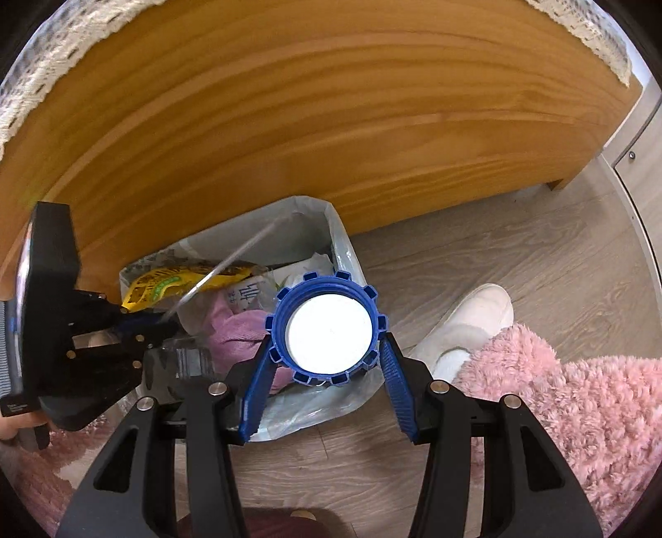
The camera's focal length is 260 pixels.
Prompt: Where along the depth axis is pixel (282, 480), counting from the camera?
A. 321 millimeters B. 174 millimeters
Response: A. 321 millimeters

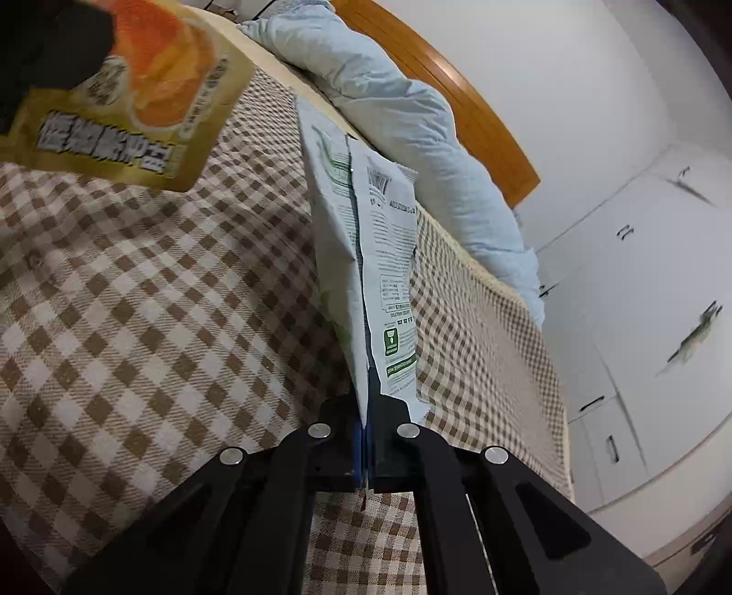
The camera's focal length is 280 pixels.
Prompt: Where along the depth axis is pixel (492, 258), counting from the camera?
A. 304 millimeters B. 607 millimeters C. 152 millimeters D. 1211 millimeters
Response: B. 607 millimeters

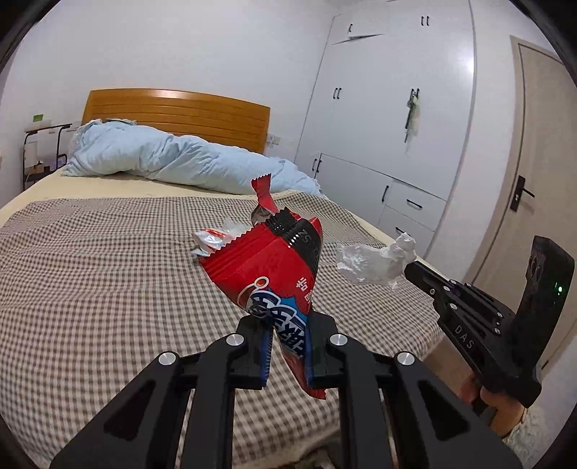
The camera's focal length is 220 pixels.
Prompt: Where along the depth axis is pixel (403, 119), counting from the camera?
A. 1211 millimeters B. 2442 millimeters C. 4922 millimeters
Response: A. 1211 millimeters

